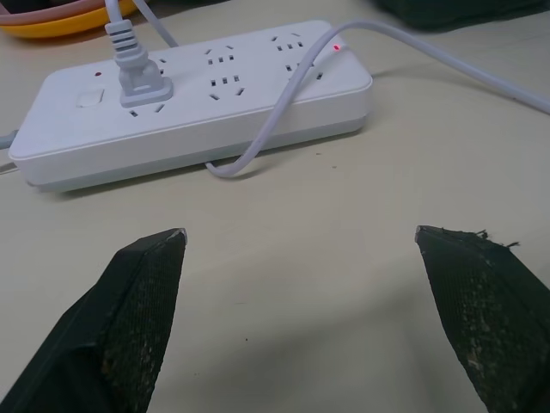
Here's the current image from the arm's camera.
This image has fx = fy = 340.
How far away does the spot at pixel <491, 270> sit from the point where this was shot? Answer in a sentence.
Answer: Its depth is about 6.8cm.
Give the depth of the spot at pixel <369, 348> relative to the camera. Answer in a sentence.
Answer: Its depth is about 11.0cm.
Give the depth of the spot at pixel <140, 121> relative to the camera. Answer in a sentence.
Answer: The spot at pixel <140, 121> sits about 18.1cm away.
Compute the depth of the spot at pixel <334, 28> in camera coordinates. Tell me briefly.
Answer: Depth: 19.9cm.
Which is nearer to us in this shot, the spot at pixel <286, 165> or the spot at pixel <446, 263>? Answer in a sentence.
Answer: Pretty sure it's the spot at pixel <446, 263>.
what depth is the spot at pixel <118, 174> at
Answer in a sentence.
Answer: It's roughly 18.9cm from the lens.
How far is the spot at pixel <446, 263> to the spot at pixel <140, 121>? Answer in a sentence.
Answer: I'd say 16.2cm.
